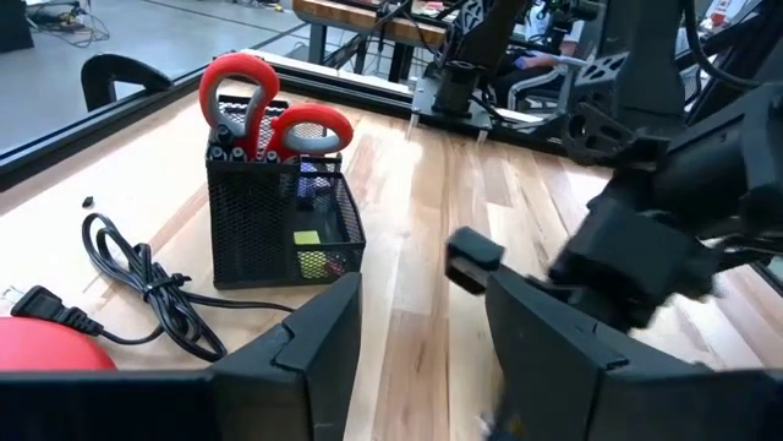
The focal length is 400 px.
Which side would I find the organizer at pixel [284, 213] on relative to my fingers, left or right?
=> left
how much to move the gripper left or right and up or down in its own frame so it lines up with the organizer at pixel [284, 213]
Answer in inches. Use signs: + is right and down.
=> -3.2, 1.0
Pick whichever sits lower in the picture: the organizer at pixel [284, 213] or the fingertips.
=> the fingertips
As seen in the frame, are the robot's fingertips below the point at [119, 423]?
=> no
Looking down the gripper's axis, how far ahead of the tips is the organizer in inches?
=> 5.7
